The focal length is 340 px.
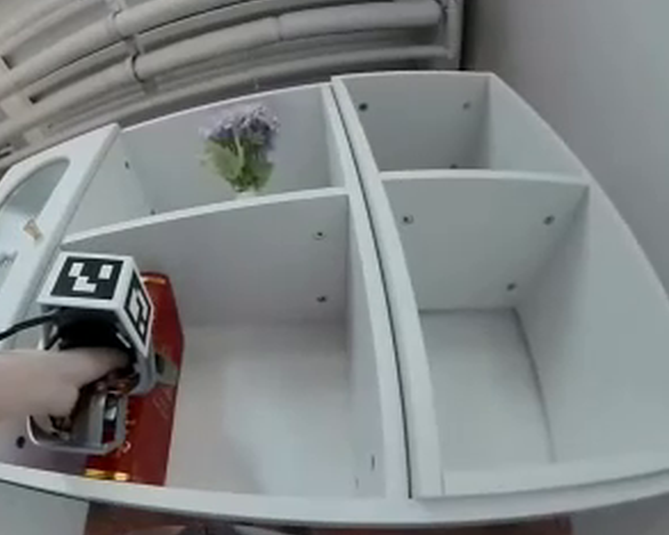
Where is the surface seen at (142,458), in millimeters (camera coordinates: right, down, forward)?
(-204, 209, 301)

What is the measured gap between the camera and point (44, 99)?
1045 mm

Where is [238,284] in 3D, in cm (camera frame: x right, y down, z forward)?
(-13.3, 2.1, 48.4)

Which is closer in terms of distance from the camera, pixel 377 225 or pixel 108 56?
pixel 377 225

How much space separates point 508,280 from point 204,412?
0.483 metres

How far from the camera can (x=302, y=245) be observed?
1.465 feet

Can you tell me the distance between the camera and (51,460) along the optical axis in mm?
271

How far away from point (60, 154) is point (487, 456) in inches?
34.58

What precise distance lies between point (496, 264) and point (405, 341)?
29.2 cm

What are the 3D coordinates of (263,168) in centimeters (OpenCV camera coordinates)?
(-11.0, -16.9, 58.8)

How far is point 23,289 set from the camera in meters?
0.302

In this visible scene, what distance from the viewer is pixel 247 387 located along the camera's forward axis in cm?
48.7

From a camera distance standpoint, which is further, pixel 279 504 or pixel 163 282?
pixel 163 282

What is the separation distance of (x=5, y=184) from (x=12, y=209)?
0.143m

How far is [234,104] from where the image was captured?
59.7 centimetres

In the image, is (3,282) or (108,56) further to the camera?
(108,56)

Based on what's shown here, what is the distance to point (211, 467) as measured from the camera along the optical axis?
15.78 inches

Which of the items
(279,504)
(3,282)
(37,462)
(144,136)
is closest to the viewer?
(279,504)

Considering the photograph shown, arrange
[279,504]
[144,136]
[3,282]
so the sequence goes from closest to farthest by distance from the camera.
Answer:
1. [279,504]
2. [3,282]
3. [144,136]

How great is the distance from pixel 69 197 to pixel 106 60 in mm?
997

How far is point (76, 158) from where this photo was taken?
1.672 feet

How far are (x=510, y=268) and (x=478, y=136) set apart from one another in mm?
291

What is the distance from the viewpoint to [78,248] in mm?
390
